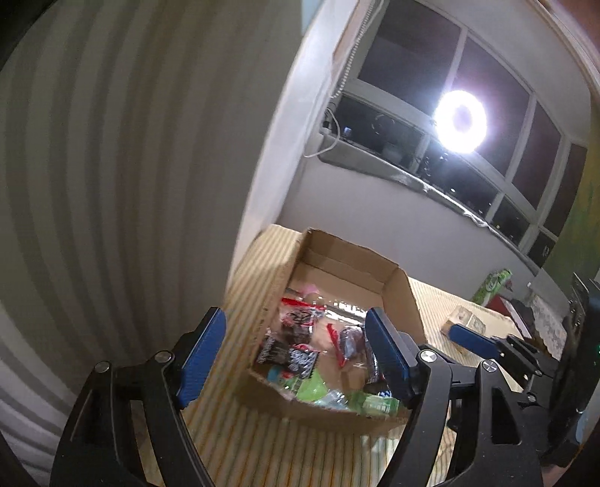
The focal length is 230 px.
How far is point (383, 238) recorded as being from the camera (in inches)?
34.31

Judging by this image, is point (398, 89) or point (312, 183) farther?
point (398, 89)

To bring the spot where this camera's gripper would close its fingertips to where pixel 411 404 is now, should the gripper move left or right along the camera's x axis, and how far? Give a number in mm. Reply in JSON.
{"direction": "right", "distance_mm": 40}

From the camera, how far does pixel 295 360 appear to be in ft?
0.597

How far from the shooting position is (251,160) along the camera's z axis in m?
0.170

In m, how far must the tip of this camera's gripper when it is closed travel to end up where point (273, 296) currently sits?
0.075

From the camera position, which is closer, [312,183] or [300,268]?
[300,268]

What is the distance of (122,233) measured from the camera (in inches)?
7.96

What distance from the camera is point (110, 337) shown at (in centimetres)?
21.7

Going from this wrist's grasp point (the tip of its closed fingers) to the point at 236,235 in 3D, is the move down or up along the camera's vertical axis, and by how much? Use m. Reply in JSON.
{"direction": "up", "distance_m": 0.047}

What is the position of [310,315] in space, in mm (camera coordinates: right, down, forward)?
(16, 71, 239)

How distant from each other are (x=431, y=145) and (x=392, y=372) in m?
1.699

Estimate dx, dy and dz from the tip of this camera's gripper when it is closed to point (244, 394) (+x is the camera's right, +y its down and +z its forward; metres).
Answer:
(-0.040, 0.081, 0.024)

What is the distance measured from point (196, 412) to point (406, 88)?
1759 mm

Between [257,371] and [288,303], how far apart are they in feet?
0.336

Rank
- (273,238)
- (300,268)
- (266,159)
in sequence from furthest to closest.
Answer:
1. (273,238)
2. (300,268)
3. (266,159)

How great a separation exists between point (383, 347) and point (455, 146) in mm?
1003

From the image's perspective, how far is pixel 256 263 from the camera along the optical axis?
332 mm

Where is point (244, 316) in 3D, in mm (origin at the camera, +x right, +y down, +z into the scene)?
(-57, 75, 244)

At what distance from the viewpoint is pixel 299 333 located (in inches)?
8.16

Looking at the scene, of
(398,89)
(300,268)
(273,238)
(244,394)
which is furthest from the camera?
(398,89)

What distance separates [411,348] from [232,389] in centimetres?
15.7

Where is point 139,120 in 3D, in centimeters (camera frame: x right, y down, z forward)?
(-14.4, -11.9, 15.2)

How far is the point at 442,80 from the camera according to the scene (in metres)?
1.031

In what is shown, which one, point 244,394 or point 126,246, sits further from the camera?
point 126,246

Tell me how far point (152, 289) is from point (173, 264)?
69 millimetres

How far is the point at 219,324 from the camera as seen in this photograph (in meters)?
0.107
